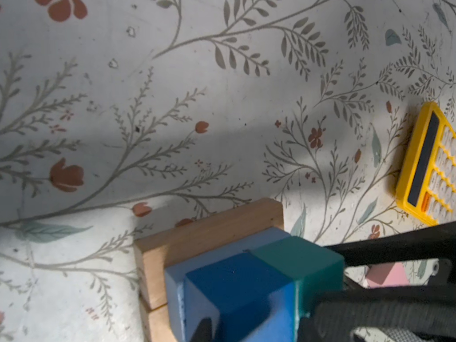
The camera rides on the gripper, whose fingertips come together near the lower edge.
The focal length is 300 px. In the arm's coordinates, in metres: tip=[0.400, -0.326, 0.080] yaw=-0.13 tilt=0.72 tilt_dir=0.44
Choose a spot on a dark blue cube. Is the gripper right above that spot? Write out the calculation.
Dark blue cube: at (235, 284)
Where the gripper would land: (246, 332)
Offset right in the image ≈ 0.004 m
Offset up in the image ≈ 0.010 m
Image right, in the arm's axes = (cos(yaw), sin(yaw)) = (cos(-0.13), sin(-0.13)) = (0.992, -0.130)
Image up, in the arm's axes = (-sin(yaw), cos(yaw)) = (0.130, 0.992)
Move = offset right * image right + offset up * image up = 0.004 * (0.992, -0.130) + 0.010 * (0.130, 0.992) = (0.005, 0.009) m
Goal = tip + move = (0.400, -0.326) + (0.005, 0.009) = (0.405, -0.317) m
Length of the move = sqrt(0.005^2 + 0.009^2) = 0.010 m
Lined up (within 0.02 m)? 0.010 < 0.02, so yes
